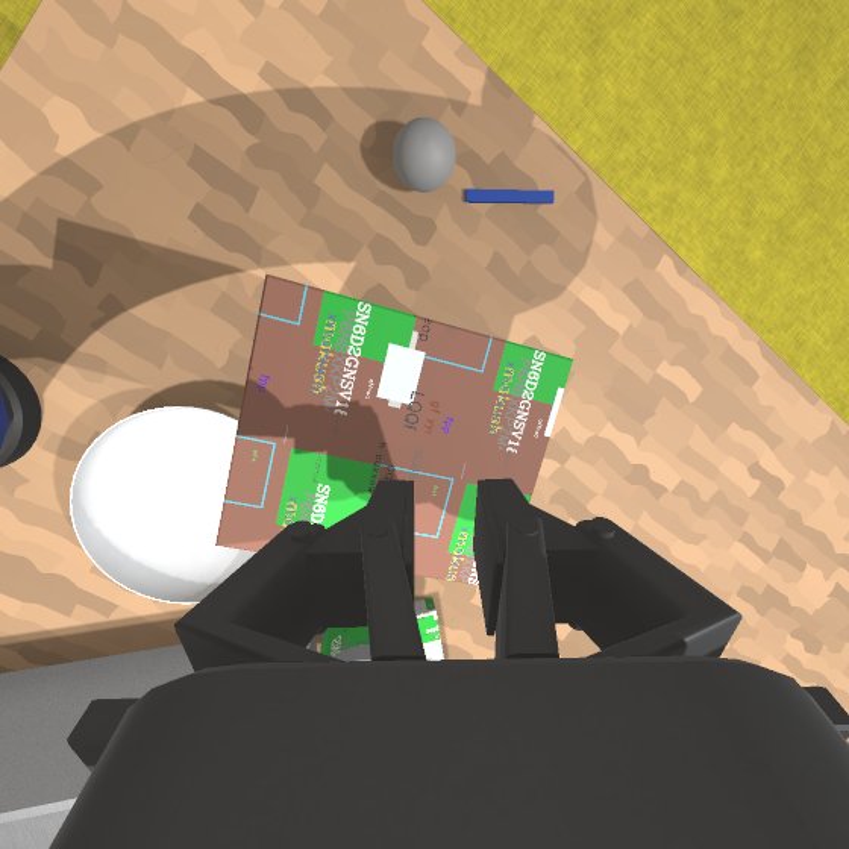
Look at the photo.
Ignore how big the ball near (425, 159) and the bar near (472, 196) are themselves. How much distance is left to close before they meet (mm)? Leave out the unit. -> 19
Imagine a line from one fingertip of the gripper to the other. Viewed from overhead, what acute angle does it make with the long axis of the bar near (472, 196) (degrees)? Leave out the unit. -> 2
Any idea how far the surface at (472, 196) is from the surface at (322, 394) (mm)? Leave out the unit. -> 251
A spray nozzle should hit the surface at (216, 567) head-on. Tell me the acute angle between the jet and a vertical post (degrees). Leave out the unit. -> 45
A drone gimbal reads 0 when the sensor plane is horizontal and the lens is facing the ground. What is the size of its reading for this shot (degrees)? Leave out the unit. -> 14
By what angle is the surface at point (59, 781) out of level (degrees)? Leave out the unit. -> 90
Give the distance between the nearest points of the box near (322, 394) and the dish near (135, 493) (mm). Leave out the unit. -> 17
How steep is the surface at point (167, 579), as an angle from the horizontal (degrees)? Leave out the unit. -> 59
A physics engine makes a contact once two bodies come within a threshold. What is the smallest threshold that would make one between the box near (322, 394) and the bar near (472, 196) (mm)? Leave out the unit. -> 109
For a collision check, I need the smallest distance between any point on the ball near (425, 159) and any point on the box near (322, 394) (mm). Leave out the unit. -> 99
